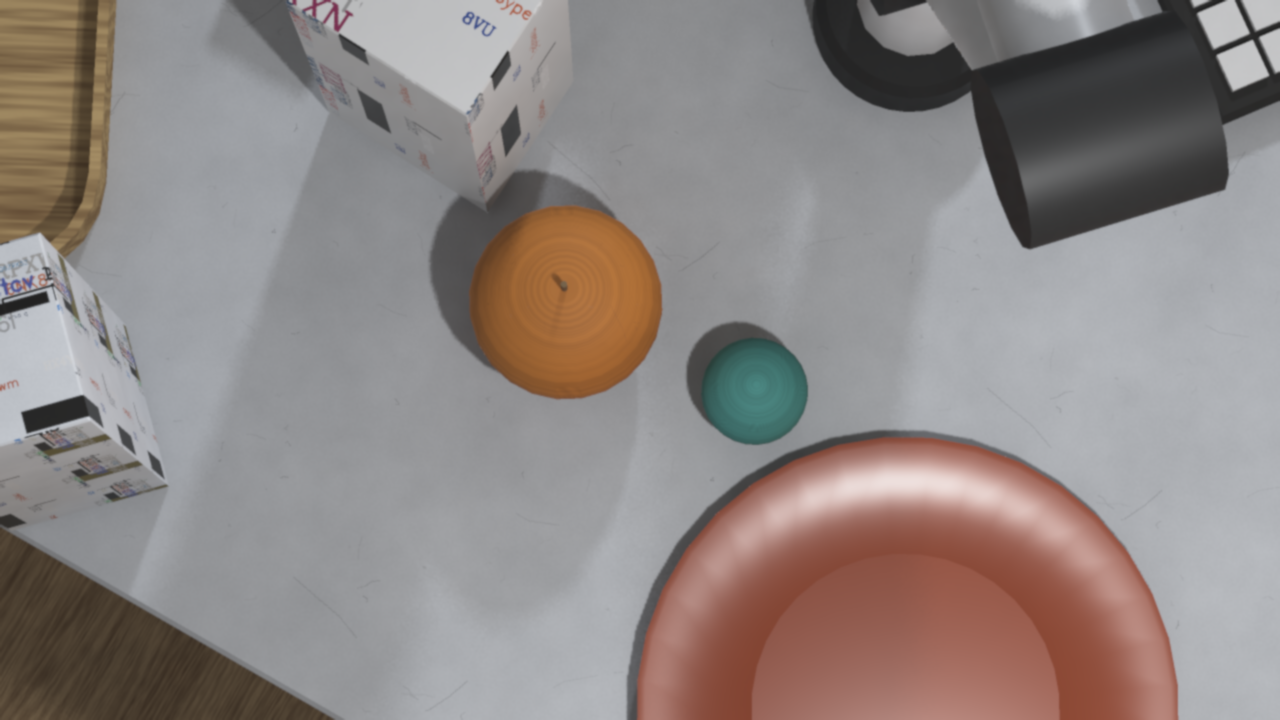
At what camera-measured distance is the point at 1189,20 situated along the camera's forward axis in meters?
1.495

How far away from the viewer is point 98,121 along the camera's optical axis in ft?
4.865

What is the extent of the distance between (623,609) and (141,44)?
1.001 feet

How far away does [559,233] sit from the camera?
1.430 meters

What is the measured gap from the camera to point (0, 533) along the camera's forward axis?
82.79 inches

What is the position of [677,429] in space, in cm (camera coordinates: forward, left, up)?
(148.6, -1.5, -2.8)

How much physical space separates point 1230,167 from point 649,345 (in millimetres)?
254

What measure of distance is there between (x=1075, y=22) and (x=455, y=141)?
0.961 feet

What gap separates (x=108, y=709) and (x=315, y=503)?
648 millimetres

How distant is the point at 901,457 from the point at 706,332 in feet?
0.312

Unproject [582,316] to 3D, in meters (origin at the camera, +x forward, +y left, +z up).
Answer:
(1.422, 0.022, 0.017)

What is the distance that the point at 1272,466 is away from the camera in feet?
4.870

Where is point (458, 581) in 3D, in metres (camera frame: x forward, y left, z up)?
(1.477, 0.073, -0.089)

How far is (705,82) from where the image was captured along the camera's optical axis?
4.938ft

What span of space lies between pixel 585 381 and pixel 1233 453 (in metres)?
0.268

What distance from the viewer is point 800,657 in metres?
1.469

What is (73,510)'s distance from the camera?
1.471 m

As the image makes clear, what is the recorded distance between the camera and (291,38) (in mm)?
1507
